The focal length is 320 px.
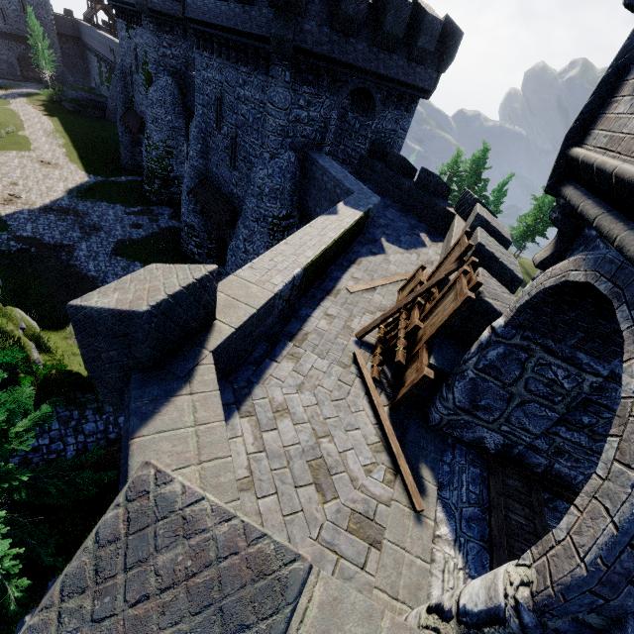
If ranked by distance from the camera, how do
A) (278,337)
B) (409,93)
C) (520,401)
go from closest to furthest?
1. (520,401)
2. (278,337)
3. (409,93)

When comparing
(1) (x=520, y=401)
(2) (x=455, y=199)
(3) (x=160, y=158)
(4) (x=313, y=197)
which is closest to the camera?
(1) (x=520, y=401)

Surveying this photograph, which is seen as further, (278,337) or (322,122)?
(322,122)

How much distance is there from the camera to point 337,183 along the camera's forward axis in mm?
13750

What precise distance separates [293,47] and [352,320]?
12.3m

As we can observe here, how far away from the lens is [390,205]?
1584cm

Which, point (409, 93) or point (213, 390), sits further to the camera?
point (409, 93)

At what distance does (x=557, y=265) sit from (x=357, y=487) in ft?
12.4

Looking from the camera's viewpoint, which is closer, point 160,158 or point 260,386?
point 260,386

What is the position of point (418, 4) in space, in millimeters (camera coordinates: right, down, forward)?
(4800, -14774, 14984)

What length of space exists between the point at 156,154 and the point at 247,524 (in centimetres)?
3465

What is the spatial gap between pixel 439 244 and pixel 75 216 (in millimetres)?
27944

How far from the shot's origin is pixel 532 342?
165 inches

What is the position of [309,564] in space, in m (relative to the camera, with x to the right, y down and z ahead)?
(-0.05, 1.57, 2.02)

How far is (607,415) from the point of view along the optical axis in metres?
4.45

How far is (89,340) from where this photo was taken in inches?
161

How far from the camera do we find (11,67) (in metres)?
54.1

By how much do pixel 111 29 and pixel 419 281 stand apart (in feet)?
266

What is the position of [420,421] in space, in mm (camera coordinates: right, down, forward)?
(1850, 1867, 5664)

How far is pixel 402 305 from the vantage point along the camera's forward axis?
706 cm

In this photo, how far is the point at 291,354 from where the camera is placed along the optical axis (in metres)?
6.29

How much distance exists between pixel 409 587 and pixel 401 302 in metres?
4.94

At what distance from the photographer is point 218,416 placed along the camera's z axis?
12.3 feet
